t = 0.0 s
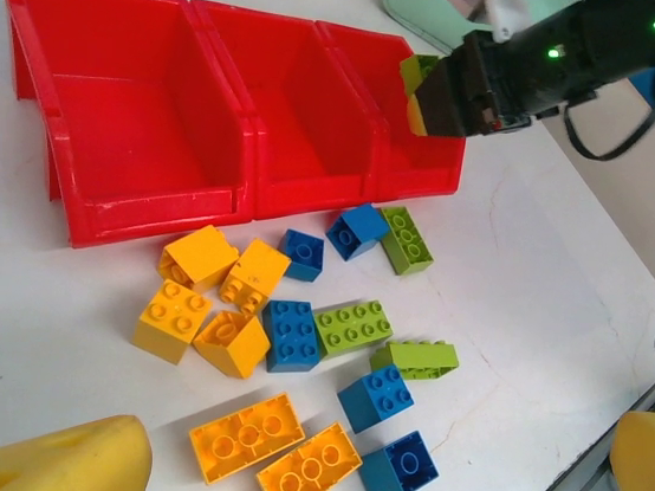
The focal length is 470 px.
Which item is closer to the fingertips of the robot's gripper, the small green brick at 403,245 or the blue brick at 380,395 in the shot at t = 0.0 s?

the blue brick

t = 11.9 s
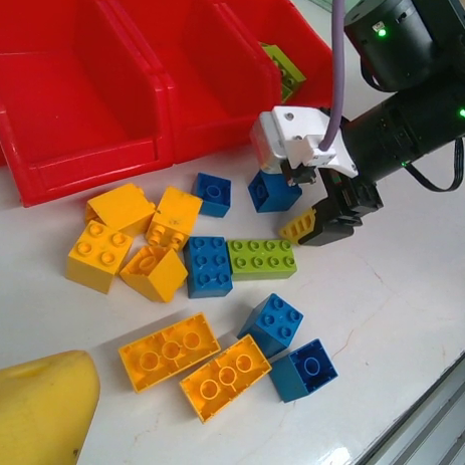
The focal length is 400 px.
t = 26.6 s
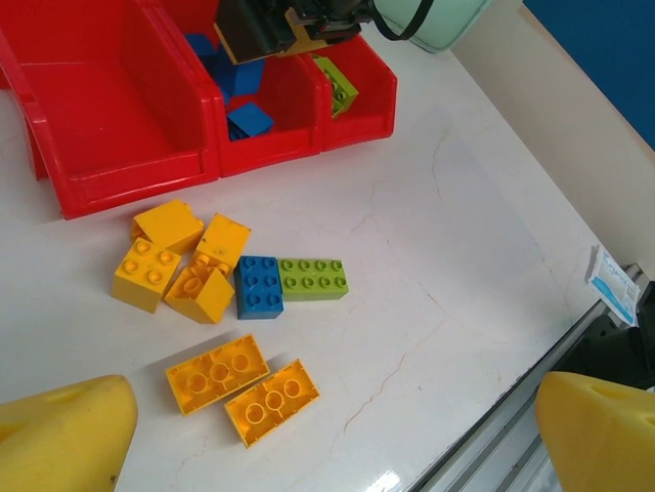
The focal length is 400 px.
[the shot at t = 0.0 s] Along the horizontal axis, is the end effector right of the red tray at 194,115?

yep

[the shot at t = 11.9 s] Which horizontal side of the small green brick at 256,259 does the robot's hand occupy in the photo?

right

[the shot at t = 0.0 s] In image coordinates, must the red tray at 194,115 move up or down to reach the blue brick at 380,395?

down

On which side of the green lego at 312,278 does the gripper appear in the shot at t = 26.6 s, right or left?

right

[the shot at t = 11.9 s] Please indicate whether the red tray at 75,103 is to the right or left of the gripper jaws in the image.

left

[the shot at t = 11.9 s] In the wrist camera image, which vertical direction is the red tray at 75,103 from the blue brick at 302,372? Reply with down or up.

up

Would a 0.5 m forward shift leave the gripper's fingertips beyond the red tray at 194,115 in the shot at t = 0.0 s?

yep

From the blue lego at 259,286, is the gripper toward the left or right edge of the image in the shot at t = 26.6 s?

right

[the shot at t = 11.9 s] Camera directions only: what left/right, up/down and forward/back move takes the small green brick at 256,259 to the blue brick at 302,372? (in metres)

right by 0.038 m / down by 0.079 m / back by 0.051 m

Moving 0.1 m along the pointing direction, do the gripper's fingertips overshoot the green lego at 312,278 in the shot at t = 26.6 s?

nope

